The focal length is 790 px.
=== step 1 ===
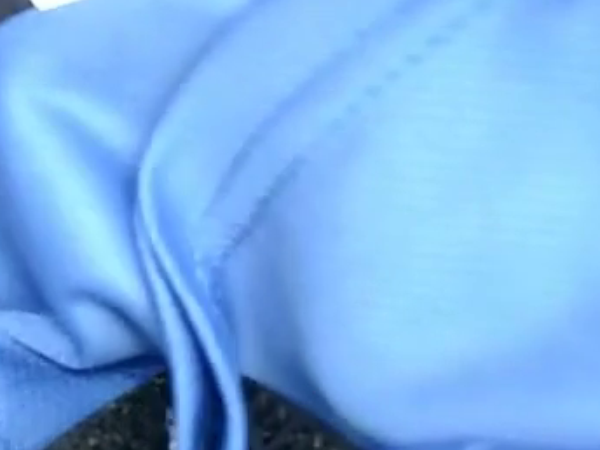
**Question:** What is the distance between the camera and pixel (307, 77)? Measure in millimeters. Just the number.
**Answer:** 119

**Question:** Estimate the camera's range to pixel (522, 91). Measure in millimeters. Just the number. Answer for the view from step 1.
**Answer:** 121

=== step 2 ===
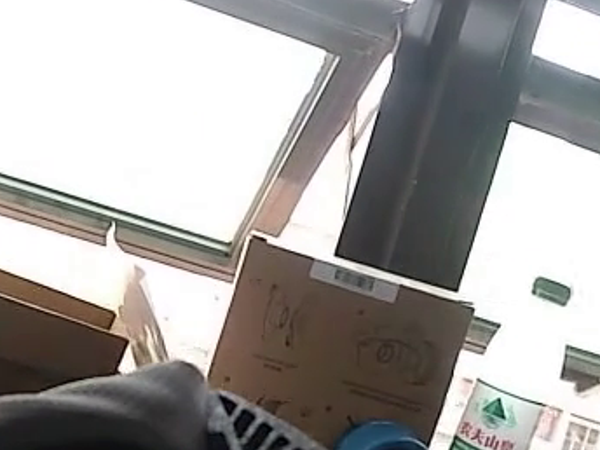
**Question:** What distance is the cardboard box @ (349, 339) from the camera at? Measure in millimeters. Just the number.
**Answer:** 571

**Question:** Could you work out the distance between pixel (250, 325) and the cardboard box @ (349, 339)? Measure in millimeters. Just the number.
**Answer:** 73

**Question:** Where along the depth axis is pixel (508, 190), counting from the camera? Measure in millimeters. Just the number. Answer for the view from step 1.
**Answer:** 123

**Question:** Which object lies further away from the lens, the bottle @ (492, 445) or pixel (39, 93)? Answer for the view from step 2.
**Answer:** pixel (39, 93)

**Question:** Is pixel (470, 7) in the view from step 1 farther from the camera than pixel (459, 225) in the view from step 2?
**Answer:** No.

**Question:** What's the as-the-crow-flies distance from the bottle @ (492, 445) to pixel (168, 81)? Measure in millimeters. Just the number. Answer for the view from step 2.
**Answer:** 523

